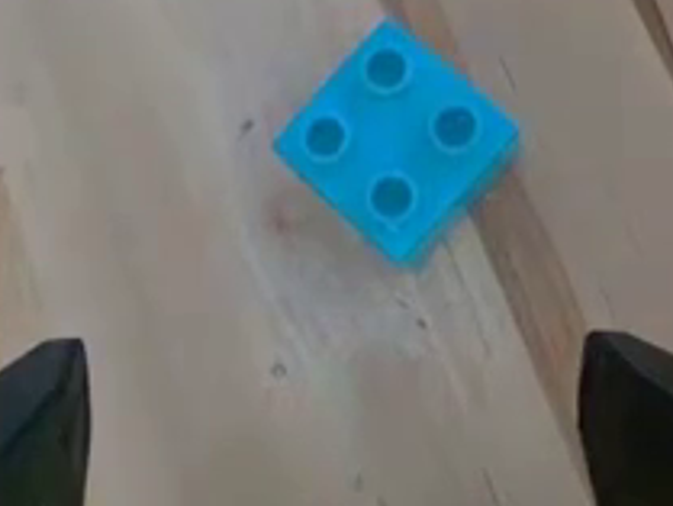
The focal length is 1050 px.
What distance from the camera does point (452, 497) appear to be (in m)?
0.198

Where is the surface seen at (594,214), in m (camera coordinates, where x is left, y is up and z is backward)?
(-0.047, 0.007, -0.198)

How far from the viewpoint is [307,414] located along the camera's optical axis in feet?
0.670

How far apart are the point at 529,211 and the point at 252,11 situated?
0.228ft

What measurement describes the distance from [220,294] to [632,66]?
90mm

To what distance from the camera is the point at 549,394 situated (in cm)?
19.7

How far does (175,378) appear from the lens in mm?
209

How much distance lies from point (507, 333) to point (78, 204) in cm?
9.1

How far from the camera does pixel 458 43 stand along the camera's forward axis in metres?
0.207

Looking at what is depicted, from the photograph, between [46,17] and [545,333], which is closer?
[545,333]

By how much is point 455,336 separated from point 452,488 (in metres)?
0.028

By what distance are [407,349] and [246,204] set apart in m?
0.043

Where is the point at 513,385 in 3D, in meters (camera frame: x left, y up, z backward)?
(-0.032, -0.024, -0.198)

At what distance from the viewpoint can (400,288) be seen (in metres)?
0.203

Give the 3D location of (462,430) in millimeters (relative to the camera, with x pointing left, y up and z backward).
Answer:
(-23, -33, -199)

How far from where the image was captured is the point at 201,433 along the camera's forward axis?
20.8 cm

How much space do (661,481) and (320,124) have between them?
110 millimetres

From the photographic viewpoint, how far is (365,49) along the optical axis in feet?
0.614

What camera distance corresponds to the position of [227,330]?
0.209m
